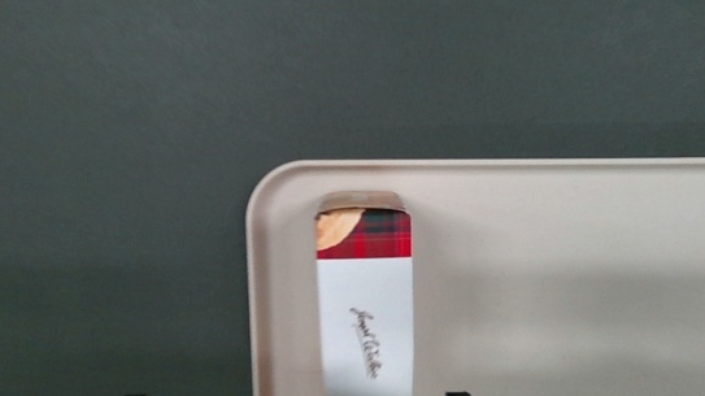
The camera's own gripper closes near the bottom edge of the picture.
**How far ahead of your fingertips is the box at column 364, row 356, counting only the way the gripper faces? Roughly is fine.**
0.04 metres

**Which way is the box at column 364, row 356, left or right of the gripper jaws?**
right

